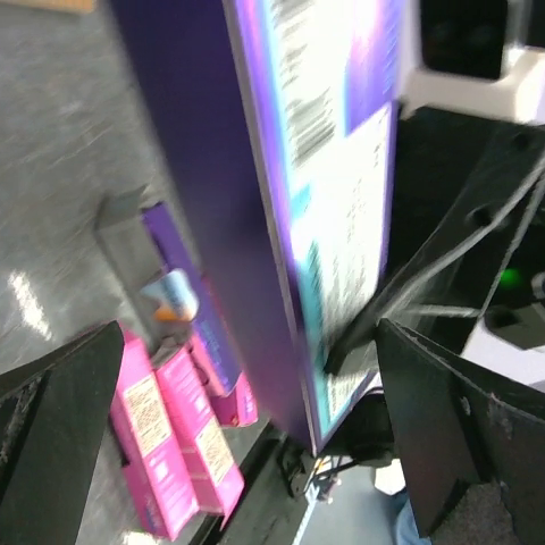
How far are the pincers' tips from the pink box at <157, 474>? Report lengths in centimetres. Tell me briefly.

The gap between the jaw tips and the pink box at <157, 474> is about 25.2 cm.

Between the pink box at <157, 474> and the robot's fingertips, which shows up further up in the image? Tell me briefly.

In the image, the robot's fingertips appear further up.

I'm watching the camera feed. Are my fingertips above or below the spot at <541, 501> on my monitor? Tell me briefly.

In the photo, the fingertips are above the spot at <541, 501>.

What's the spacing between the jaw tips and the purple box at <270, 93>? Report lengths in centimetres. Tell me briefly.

The straight-line distance between the gripper tips and the purple box at <270, 93> is 8.7 cm.

